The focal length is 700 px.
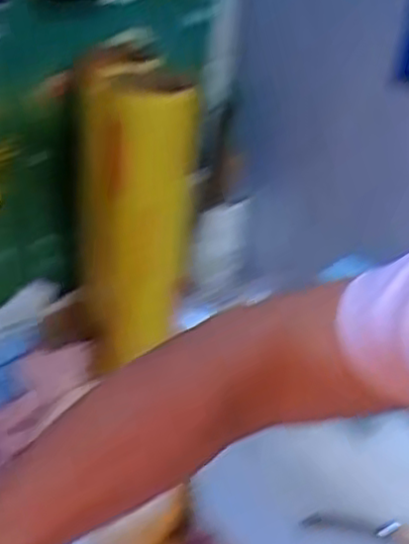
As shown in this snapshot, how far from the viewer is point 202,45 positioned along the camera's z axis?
955 mm

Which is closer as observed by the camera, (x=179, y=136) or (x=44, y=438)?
(x=44, y=438)

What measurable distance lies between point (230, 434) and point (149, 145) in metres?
0.375

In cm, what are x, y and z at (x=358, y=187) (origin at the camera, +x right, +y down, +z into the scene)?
(25.5, -13.9, 115.3)

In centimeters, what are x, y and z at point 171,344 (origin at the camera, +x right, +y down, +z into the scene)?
(-2.1, 4.7, 45.3)

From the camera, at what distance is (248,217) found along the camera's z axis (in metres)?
1.029

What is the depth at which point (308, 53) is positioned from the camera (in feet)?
3.487

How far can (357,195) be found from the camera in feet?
3.787

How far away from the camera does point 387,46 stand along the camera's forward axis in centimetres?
113.6

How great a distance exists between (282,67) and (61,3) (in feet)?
1.252

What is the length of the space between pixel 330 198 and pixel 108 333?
435mm

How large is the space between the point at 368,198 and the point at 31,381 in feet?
2.044

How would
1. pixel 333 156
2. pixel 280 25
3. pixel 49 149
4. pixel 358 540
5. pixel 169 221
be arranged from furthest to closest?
pixel 333 156, pixel 280 25, pixel 49 149, pixel 169 221, pixel 358 540

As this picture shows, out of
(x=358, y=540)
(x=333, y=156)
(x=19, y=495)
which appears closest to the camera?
(x=19, y=495)

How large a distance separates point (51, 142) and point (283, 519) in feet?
1.792

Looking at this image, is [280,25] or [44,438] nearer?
[44,438]

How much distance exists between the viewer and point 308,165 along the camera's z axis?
1.103 meters

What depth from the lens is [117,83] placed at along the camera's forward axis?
0.779m

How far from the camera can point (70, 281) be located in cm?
102.5

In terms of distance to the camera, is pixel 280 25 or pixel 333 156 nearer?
pixel 280 25

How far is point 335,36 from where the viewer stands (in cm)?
107.6

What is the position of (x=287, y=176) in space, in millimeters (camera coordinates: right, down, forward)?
(129, -147, 1083)

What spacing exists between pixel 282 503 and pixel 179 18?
61.0cm
